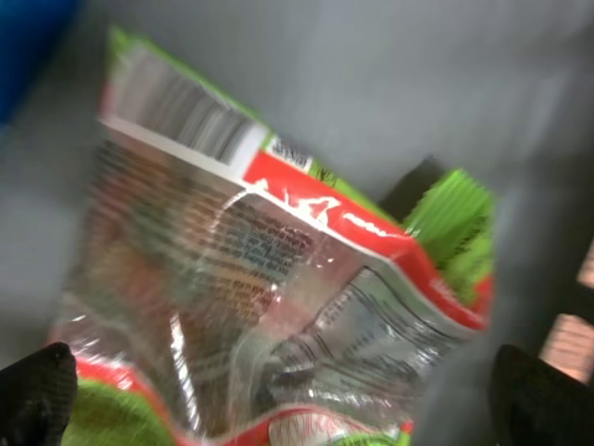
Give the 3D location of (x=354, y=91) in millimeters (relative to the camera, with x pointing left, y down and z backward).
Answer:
(-19, -44, -137)

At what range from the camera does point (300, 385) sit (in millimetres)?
136

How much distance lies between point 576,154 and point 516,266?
4.7 centimetres

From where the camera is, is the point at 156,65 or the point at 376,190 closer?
the point at 156,65

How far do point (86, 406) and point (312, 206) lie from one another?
99mm

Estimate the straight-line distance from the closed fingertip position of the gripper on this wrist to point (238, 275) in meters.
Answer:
0.041

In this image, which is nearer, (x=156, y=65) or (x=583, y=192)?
(x=156, y=65)

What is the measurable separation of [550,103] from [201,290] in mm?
141

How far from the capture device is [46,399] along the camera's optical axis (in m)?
0.080

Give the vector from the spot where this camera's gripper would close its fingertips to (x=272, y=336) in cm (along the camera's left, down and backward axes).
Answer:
(0.2, 0.4, -4.0)

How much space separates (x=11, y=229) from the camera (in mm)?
133

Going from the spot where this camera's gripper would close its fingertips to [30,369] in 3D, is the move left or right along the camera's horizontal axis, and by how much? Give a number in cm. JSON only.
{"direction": "left", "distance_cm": 4.6}

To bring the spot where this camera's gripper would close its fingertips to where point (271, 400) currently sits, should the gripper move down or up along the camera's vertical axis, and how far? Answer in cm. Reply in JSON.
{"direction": "down", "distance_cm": 2.6}

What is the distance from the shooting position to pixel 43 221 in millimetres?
133

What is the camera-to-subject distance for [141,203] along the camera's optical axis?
0.414 feet

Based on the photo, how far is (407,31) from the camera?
13.6 cm

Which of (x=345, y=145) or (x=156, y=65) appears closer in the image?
(x=156, y=65)

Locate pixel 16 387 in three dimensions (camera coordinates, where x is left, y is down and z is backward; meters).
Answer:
(0.051, 0.030, -0.070)

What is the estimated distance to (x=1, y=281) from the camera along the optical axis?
137 millimetres

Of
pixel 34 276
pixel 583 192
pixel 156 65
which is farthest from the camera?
pixel 583 192

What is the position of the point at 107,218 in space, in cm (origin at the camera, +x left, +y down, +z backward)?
(6.3, -0.1, -13.1)

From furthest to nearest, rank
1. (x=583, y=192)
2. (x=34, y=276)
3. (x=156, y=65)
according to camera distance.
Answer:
(x=583, y=192)
(x=34, y=276)
(x=156, y=65)

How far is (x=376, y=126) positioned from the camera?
0.463ft

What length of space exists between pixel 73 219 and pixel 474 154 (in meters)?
0.146

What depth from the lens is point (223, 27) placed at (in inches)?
4.97

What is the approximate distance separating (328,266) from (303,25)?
0.078 m
